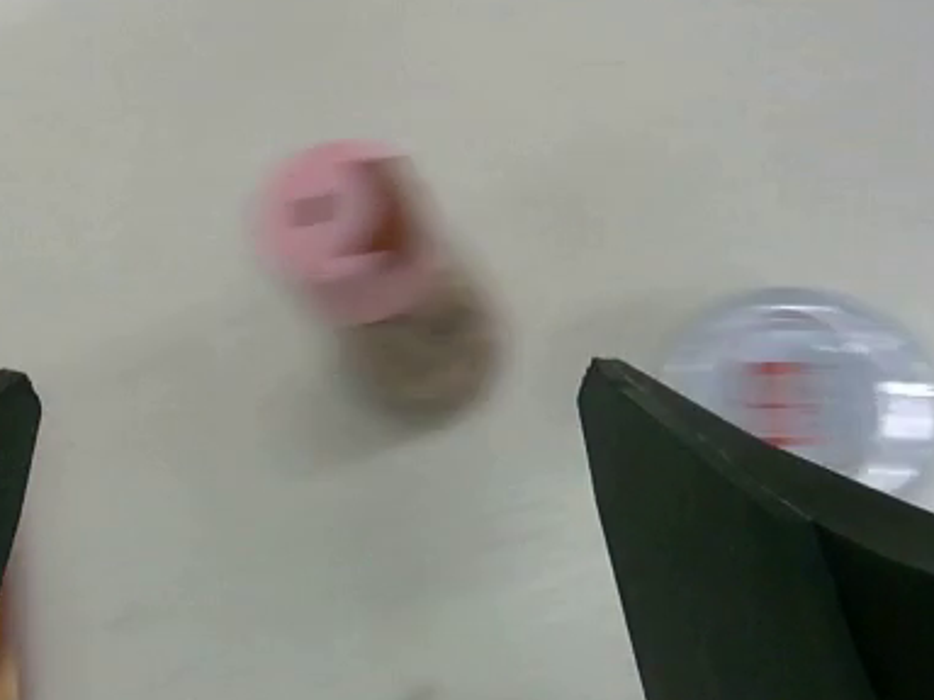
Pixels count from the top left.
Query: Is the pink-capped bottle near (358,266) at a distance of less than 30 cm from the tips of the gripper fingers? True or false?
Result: true
